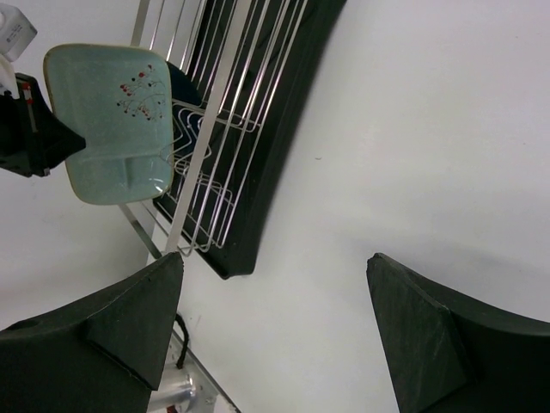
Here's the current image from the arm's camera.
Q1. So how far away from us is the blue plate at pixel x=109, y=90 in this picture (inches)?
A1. 16 inches.

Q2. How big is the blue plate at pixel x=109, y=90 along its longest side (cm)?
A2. 20 centimetres.

